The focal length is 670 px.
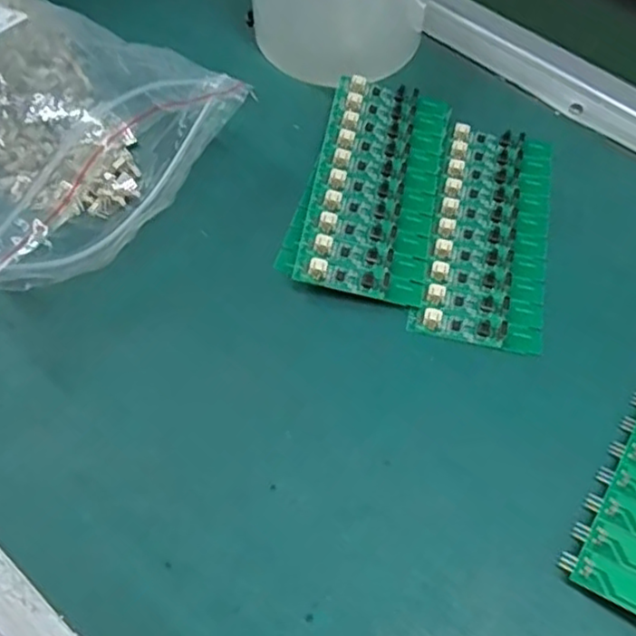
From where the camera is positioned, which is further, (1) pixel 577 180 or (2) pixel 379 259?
(1) pixel 577 180

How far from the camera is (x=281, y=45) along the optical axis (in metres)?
0.402

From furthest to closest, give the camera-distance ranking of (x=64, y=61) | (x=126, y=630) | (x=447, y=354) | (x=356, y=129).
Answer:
(x=64, y=61) → (x=356, y=129) → (x=447, y=354) → (x=126, y=630)

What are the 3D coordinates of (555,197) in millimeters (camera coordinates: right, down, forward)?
(129, -65, 362)

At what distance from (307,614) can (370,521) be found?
0.145ft

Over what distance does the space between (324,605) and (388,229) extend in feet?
0.572

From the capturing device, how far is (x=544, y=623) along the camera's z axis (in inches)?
9.99

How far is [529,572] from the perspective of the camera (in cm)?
26.4

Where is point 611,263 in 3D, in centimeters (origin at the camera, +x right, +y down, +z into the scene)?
(15.1, -2.8, 34.5)

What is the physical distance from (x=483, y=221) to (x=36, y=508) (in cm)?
25.4

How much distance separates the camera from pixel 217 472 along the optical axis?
282mm

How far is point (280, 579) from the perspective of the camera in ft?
0.856

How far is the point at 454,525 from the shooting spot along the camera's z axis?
0.276 m

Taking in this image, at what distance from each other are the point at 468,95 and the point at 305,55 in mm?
100

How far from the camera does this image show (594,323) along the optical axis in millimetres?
326

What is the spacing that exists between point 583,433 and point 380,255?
0.122 meters

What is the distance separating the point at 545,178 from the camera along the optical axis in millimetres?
368

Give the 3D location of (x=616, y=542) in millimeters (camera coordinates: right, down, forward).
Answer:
(117, 88, 261)

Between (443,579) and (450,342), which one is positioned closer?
(443,579)

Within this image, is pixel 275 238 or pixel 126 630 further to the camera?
pixel 275 238

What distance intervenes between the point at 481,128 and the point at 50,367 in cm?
26.7

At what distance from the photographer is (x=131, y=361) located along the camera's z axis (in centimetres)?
30.2

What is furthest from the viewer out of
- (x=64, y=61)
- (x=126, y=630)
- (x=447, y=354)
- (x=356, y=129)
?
(x=64, y=61)
